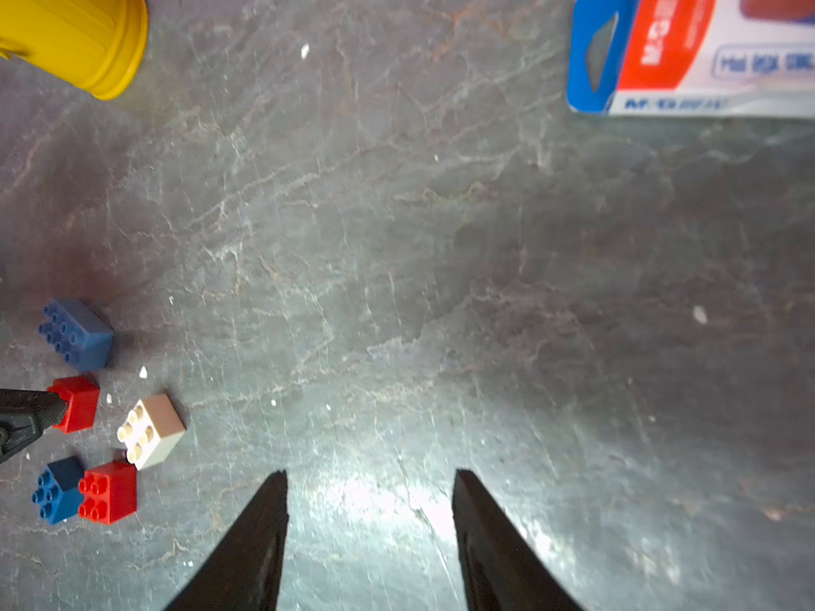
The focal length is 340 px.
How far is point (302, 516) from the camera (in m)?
0.20
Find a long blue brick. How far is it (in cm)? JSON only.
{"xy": [75, 334], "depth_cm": 26.6}
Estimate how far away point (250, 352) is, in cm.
21.8
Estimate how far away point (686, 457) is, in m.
0.13
